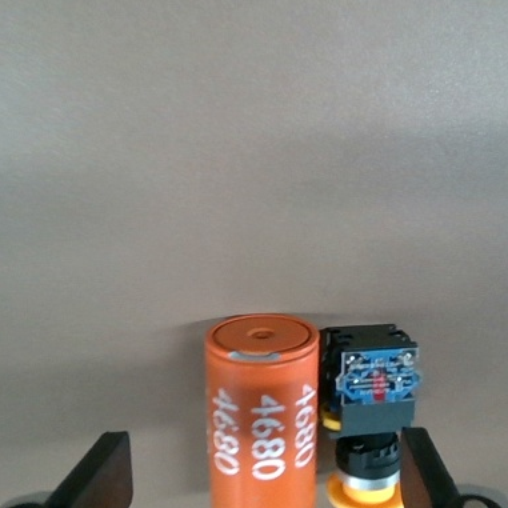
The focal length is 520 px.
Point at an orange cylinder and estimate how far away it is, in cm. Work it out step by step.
Pixel: (262, 355)
Endpoints: (207, 428), (315, 428)
Span in pixels = 315 - 207 = 108 px
Physical span ~ 4.3 cm
Distance from the camera = focal length * physical span / span in pixels = 520 * 4.3 / 108 = 20.7 cm
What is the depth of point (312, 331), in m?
0.213
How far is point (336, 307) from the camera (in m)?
0.231
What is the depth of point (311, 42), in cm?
20.3
